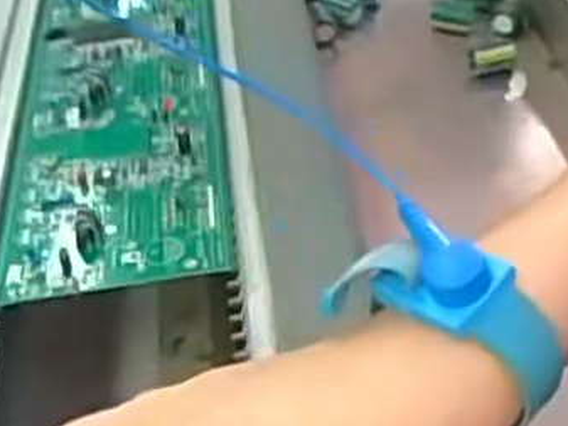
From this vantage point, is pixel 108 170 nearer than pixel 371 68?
Yes

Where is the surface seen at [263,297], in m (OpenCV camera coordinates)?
(-0.007, 0.032, 0.372)

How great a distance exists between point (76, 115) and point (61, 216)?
71mm

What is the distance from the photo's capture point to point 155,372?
0.50 m

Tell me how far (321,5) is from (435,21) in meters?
0.07

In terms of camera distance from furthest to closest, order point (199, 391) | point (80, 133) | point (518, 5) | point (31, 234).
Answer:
point (518, 5), point (80, 133), point (31, 234), point (199, 391)

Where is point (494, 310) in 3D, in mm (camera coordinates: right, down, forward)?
(54, 25, 247)

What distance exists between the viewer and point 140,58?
52.6 cm

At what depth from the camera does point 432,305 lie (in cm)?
24.9

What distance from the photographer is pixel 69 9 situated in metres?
0.57

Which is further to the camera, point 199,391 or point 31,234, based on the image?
point 31,234

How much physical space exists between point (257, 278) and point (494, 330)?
0.15 meters

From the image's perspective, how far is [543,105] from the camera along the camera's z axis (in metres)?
0.62

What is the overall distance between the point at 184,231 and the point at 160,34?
0.17 meters

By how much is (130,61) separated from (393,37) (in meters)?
0.20

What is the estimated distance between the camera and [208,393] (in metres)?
0.25

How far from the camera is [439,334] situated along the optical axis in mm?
246

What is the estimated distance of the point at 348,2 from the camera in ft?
2.08

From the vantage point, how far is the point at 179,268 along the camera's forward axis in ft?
1.32

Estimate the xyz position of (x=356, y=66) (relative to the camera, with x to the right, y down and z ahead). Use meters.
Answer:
(0.046, -0.093, 0.616)

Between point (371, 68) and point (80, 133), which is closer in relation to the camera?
point (80, 133)

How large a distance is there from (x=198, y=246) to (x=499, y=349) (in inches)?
7.31

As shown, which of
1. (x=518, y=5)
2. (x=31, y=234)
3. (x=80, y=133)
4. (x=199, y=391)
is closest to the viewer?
(x=199, y=391)
